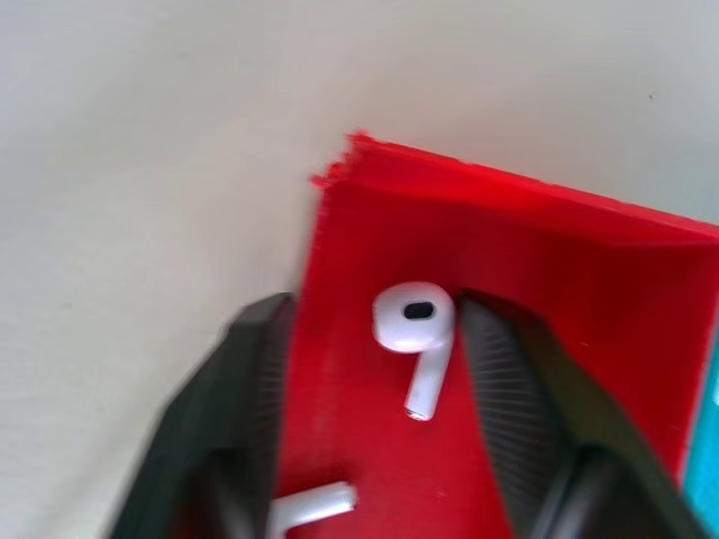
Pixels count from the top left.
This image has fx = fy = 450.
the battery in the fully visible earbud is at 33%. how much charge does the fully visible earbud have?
it has 33% charge.
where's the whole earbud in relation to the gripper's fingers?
it's between the two gripper fingers.
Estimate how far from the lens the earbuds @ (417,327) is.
0.098 m
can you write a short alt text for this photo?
a dark two-fingered gripper reaches over a red box with white earbuds inside.
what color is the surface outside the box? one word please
white
